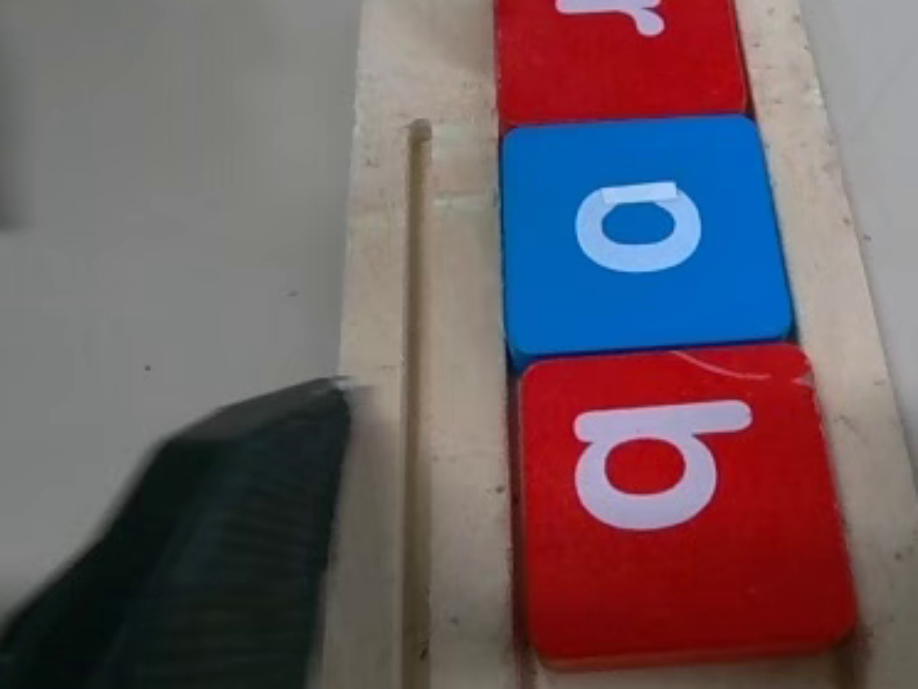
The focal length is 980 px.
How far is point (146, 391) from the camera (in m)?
0.113
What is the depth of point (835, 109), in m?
0.132
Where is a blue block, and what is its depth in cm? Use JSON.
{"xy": [642, 243], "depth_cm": 11.0}
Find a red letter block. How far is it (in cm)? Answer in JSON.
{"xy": [684, 539], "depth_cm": 9.2}
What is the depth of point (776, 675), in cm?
9.4
